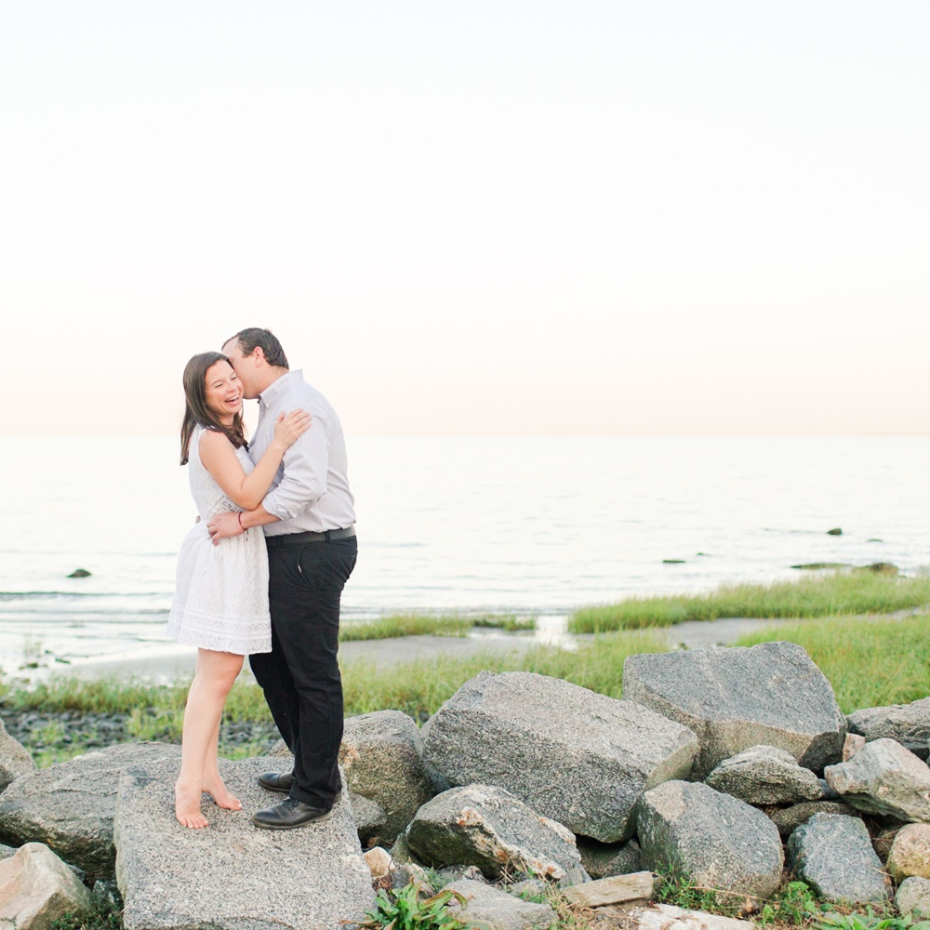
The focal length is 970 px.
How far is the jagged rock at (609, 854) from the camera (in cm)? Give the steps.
Endpoints: (577, 848), (640, 851)
Real size ≈ 39.8 cm
Size in the image = √((640 - 577)² + (851 - 848)²) = 63 px
Distance = focal length × real size / size in the image = 970 × 39.8 / 63 = 612.8 cm
